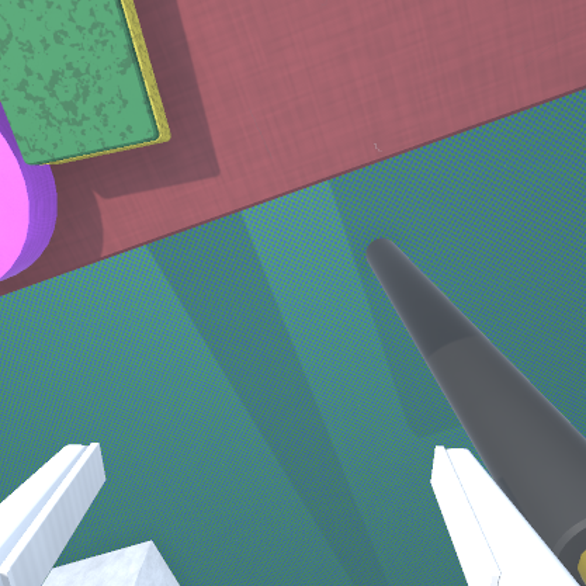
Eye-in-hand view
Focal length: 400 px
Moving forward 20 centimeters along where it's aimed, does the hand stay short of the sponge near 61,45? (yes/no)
No
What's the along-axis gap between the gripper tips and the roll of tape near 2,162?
Looks like 0.110 meters.
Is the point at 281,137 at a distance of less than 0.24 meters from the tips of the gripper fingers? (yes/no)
Yes
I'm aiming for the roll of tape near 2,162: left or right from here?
That's left.
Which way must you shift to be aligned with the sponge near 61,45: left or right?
left
